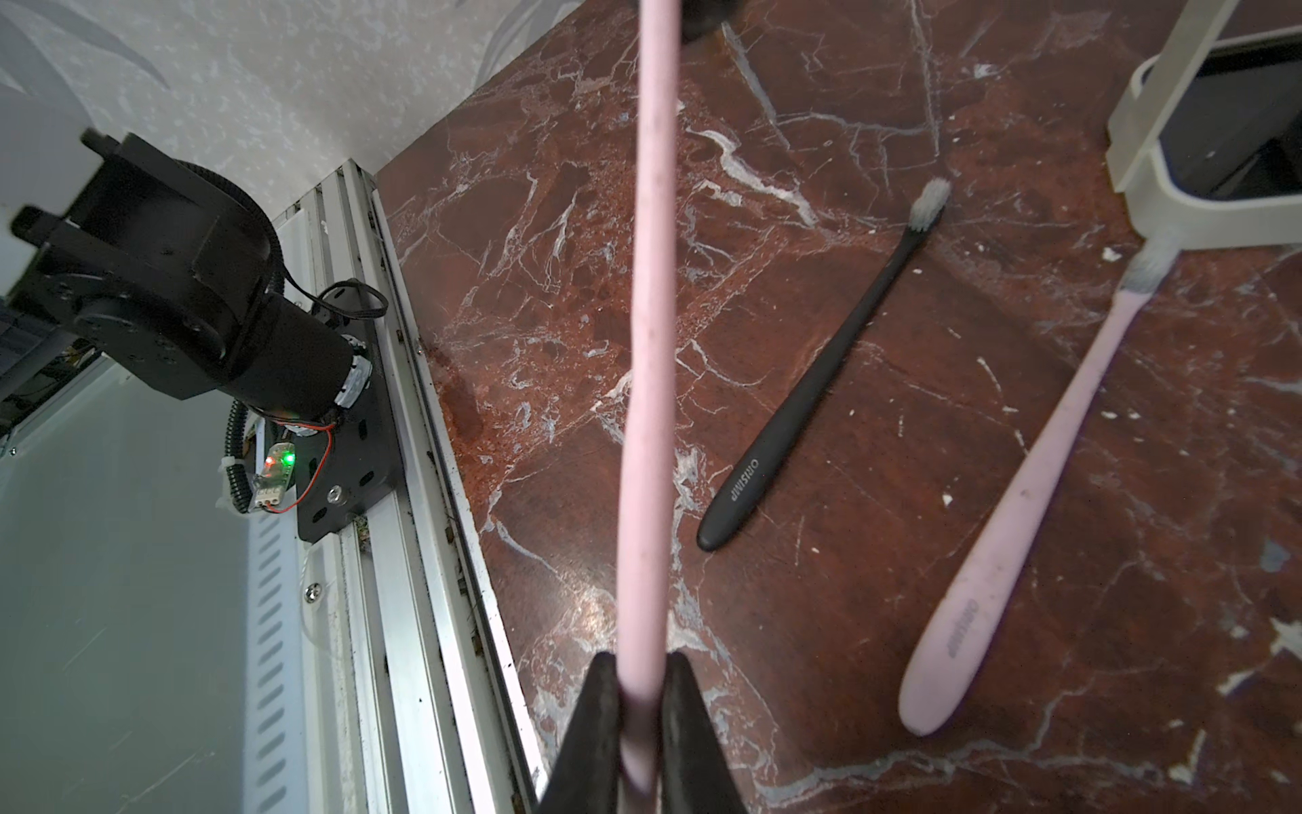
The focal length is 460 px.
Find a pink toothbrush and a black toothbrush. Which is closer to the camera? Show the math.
Pink toothbrush: pixel (951, 648), depth ≈ 14.1 cm
Black toothbrush: pixel (748, 481), depth ≈ 18.6 cm
Compare the depths: 14.1 < 18.6
Answer: pink toothbrush
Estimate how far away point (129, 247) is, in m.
0.191
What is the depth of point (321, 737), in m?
0.214
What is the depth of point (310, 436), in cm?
30.0
